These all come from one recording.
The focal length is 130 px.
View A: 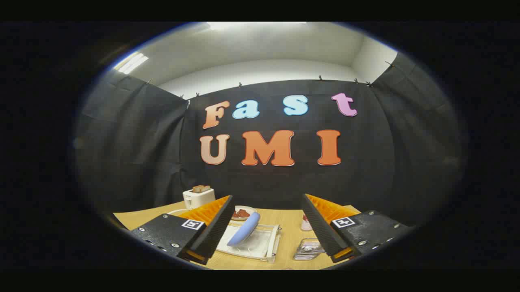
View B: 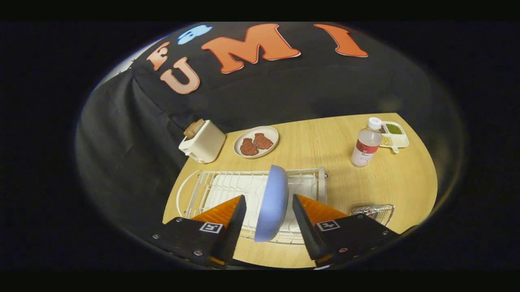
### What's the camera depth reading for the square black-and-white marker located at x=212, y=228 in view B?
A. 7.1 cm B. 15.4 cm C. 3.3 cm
A. 7.1 cm

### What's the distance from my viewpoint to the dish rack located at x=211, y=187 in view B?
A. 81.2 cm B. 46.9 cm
B. 46.9 cm

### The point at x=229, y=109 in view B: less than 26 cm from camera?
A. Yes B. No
B. No

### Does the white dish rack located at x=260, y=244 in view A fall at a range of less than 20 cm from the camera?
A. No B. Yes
A. No

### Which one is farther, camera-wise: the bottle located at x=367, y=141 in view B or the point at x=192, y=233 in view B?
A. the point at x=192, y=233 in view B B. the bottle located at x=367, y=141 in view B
B. the bottle located at x=367, y=141 in view B

